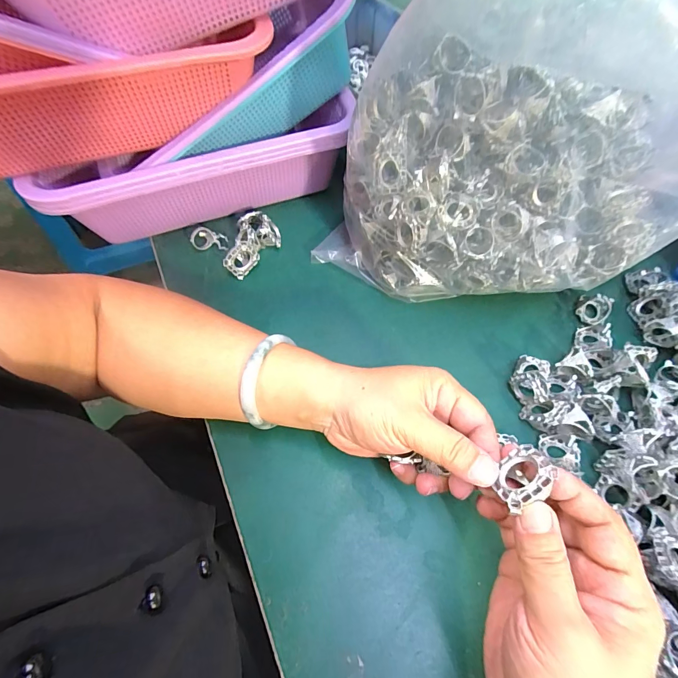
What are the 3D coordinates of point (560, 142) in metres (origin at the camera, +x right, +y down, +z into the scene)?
(0.170, -0.151, 0.280)

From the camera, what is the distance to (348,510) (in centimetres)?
26.2

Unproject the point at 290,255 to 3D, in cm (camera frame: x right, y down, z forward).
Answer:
(-4.9, -8.5, 37.2)

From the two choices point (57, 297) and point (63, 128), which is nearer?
point (57, 297)

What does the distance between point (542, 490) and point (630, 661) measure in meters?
0.068

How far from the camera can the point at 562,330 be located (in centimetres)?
33.8

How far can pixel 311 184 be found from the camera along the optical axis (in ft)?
1.300

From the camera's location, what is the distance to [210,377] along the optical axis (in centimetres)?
24.9

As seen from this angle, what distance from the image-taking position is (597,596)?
6.58 inches

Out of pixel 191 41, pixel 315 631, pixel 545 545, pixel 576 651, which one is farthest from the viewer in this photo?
pixel 191 41

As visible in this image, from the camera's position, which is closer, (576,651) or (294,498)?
(576,651)

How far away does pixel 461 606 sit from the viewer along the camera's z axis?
23.6 cm

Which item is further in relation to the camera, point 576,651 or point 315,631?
point 315,631

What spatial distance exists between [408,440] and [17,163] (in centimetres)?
35.4

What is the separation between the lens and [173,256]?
1.229 feet

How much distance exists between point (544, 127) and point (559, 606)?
302 mm

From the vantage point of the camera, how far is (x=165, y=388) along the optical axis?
25.3 cm

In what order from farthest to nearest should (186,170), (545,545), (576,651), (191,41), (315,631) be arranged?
(186,170) → (191,41) → (315,631) → (545,545) → (576,651)

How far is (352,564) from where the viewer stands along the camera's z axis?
24.6cm

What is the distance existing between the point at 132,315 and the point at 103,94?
154 millimetres

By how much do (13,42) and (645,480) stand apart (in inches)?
19.24

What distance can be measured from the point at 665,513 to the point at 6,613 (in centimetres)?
35.4

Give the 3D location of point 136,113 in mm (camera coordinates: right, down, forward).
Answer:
(-154, -172, 278)
